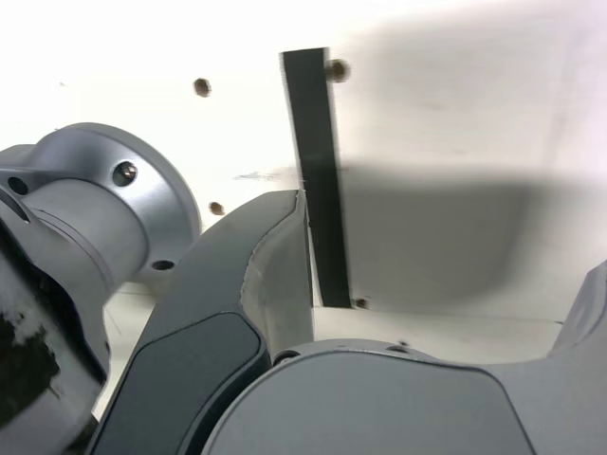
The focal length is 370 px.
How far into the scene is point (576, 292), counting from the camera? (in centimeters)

Close to 19.0 centimeters.

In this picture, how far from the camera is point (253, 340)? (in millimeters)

That's 68 millimeters.

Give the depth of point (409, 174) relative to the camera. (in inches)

Roughly 6.9 inches from the viewpoint.

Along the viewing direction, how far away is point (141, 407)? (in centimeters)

It's about 6.0 centimeters away.

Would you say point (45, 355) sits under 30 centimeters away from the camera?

Yep

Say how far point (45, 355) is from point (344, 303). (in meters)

They're about 0.155 meters apart.

